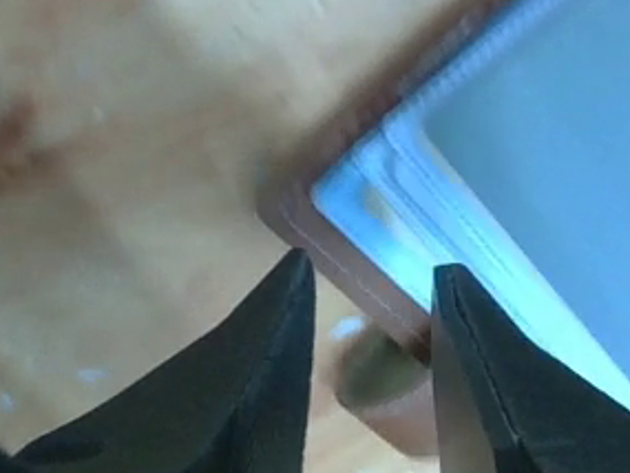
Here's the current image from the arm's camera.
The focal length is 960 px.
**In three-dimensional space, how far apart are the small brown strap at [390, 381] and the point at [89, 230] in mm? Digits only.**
68

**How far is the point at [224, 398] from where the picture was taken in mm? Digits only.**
91

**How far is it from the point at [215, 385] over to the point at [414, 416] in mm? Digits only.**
105

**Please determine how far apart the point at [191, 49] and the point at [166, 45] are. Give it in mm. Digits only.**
4

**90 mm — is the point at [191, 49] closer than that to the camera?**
No

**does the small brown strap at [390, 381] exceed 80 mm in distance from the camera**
Yes

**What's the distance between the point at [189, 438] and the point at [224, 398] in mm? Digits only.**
10

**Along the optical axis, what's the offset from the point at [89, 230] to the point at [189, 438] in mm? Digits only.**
-72

